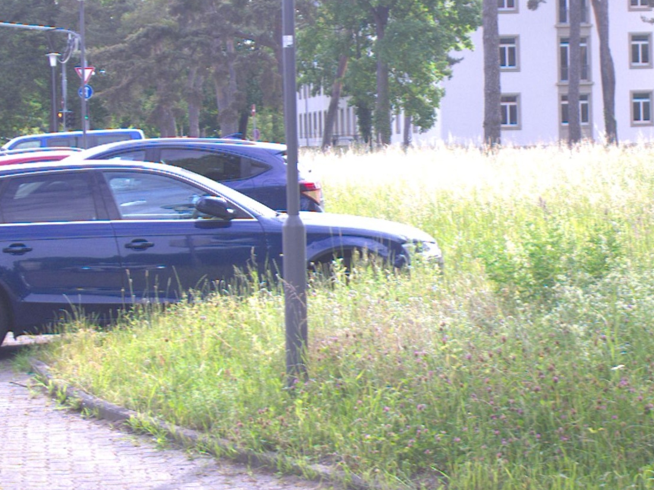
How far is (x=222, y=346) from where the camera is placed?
11487 mm

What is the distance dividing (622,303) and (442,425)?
1.68m

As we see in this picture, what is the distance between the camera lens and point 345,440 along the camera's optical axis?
904 centimetres

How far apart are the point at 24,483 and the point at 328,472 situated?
1.42 meters

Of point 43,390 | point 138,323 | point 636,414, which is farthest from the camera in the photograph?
point 138,323

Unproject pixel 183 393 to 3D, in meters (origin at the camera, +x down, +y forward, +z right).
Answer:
(0.76, 10.57, -0.74)

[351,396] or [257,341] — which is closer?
[351,396]

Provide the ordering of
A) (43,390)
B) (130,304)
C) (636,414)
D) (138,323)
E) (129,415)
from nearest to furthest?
(636,414), (129,415), (43,390), (138,323), (130,304)

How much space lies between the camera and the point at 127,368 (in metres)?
11.9

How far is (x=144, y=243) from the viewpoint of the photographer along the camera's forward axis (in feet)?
48.8

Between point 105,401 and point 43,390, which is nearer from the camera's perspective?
point 105,401

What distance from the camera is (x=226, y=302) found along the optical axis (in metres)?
12.8

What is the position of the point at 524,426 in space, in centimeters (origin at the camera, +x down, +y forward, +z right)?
(74, 836, 81)

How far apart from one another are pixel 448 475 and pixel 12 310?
23.0 feet

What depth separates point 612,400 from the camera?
27.5 ft

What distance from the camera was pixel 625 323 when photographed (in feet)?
29.9

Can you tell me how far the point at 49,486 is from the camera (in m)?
9.10

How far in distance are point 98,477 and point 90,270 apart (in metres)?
5.61

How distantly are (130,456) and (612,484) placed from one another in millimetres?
2975

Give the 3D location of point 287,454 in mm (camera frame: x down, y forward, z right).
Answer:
(938, 9191, -176)

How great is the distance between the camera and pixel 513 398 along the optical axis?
870cm

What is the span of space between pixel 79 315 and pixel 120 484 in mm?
5703
